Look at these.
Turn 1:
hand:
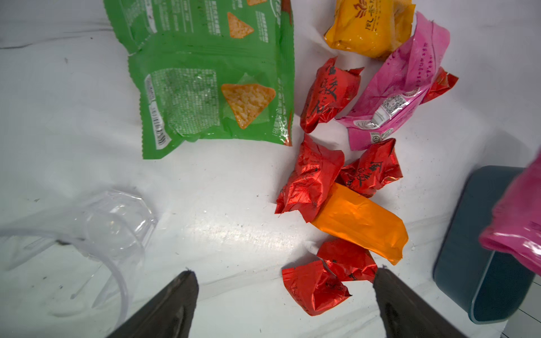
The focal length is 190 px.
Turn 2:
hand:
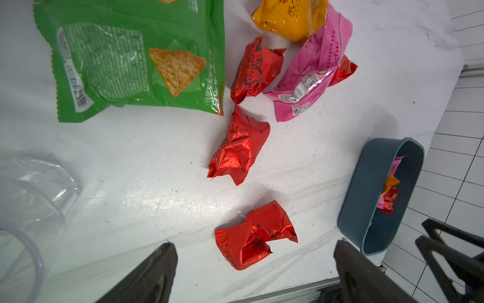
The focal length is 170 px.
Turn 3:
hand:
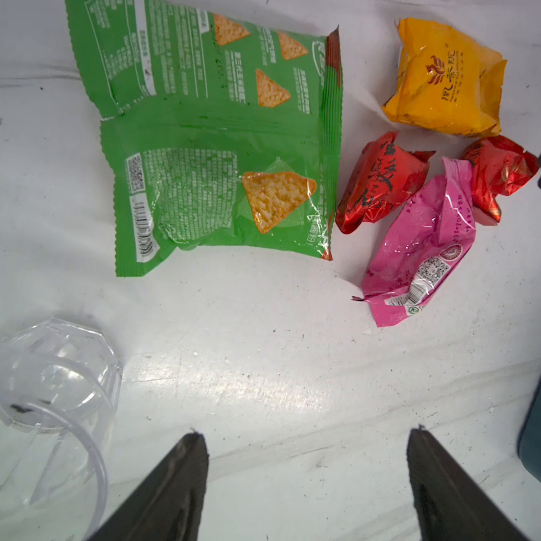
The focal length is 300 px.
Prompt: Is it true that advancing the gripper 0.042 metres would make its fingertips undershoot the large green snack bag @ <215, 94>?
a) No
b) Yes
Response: b

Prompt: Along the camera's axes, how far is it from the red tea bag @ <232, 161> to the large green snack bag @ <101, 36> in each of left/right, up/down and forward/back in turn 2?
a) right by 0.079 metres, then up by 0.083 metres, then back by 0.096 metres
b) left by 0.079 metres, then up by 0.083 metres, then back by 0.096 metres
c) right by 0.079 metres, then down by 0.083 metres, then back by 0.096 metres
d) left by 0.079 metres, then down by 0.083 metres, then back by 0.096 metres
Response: b

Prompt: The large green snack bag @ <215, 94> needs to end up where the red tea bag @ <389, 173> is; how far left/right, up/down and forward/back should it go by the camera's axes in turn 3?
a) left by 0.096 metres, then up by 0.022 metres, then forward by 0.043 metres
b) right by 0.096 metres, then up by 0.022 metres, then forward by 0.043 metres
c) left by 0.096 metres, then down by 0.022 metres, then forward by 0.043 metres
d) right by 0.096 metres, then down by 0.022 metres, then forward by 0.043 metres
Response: d

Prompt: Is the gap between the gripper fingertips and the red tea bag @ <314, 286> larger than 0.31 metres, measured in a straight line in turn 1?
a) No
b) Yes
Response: a

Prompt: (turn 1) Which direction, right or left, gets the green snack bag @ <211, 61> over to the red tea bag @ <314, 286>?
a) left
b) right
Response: b

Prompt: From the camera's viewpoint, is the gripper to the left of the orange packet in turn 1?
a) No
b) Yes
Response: b

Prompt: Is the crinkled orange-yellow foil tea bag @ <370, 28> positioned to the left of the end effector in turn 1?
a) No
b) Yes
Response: a

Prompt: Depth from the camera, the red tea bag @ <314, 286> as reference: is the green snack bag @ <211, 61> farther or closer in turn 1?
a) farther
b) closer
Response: b

